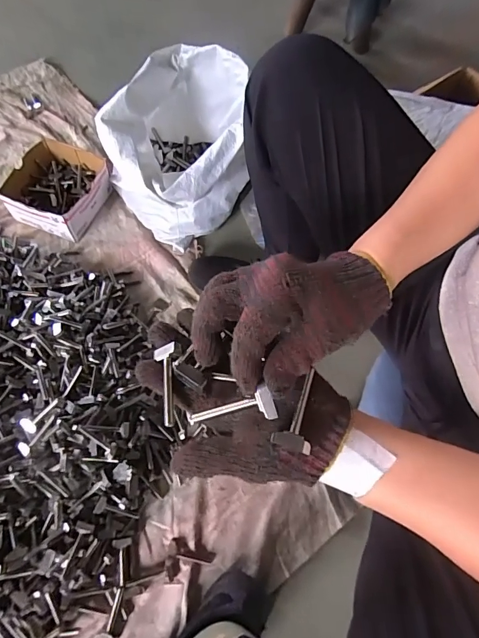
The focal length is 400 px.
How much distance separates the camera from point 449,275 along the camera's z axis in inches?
14.14

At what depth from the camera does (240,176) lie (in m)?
0.666

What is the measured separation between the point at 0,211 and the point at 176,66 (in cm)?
42.3

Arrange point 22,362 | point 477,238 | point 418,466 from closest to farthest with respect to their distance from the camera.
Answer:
point 418,466
point 477,238
point 22,362

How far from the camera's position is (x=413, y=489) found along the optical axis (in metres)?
0.280

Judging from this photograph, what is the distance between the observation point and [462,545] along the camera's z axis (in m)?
0.268

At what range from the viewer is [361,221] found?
1.417ft

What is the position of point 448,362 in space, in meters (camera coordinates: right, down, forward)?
(0.175, 0.034, 0.341)

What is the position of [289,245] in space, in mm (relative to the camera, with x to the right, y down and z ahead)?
(67, -103, 533)

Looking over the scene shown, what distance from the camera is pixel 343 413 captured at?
0.301m

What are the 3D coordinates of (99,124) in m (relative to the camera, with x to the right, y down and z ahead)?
(-0.204, -0.285, 0.553)

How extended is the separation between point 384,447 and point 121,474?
40.3 cm

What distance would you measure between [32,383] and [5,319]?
112 mm

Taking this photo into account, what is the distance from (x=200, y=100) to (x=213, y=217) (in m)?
0.214

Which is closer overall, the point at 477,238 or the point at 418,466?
the point at 418,466

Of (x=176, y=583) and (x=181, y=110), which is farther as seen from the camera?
(x=181, y=110)

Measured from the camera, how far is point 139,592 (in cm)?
55.6

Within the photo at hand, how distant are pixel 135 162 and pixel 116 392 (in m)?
0.341

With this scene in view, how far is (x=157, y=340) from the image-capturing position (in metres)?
0.328

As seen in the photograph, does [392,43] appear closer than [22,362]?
No

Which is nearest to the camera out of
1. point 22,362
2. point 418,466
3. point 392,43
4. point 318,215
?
point 418,466

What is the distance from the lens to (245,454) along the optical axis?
0.290 meters

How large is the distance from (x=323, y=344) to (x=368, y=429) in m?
0.082
